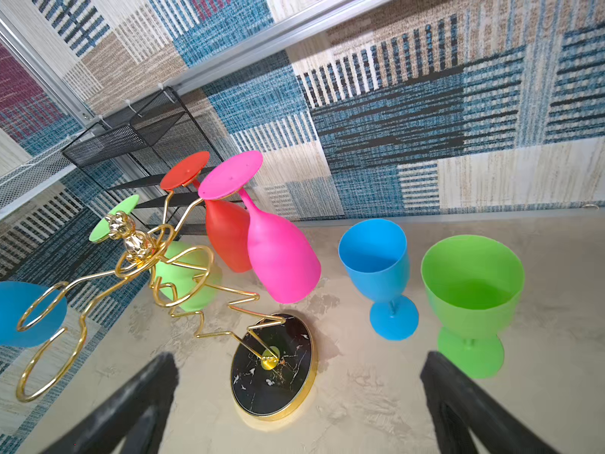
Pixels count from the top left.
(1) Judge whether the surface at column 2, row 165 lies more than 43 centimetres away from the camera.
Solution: Yes.
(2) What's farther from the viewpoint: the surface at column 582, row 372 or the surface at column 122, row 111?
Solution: The surface at column 122, row 111, it's more distant.
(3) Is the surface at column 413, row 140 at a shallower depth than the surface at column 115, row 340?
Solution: Yes.
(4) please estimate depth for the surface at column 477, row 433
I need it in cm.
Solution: 6.8 centimetres from the camera.
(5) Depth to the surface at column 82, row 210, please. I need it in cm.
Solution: About 71.3 centimetres.
